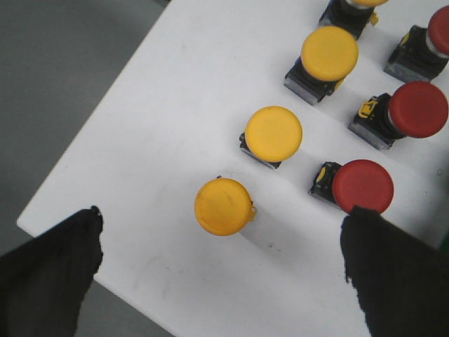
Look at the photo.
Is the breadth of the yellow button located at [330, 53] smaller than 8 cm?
yes
